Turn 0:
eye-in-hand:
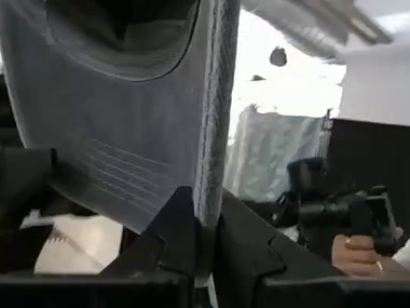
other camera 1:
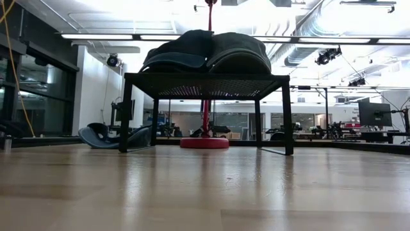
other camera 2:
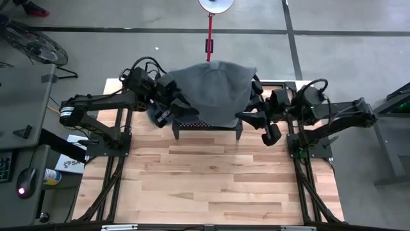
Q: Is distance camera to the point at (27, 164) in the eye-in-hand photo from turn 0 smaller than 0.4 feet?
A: no
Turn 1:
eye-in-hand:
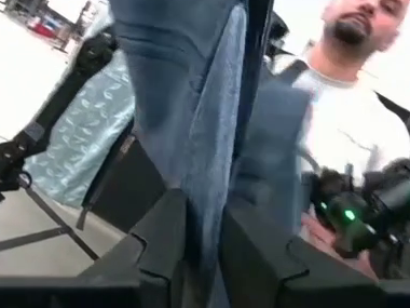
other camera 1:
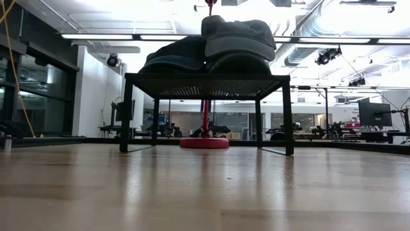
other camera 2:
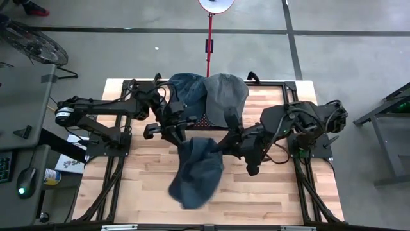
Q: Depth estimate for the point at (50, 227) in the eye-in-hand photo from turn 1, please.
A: 7.5 feet
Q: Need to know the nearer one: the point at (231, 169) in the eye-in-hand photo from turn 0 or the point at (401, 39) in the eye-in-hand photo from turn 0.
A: the point at (231, 169) in the eye-in-hand photo from turn 0
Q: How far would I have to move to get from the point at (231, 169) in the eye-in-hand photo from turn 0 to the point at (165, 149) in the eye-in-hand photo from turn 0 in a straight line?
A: 8.5 feet
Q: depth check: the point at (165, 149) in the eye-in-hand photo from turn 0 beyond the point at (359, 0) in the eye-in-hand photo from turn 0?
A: no
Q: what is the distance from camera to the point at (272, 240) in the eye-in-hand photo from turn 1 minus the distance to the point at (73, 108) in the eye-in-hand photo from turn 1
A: -8.0 feet
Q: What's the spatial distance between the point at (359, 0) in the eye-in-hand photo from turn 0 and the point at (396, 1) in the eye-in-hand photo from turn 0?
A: 1.1 feet
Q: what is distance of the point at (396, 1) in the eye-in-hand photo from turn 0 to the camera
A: 11.8 feet
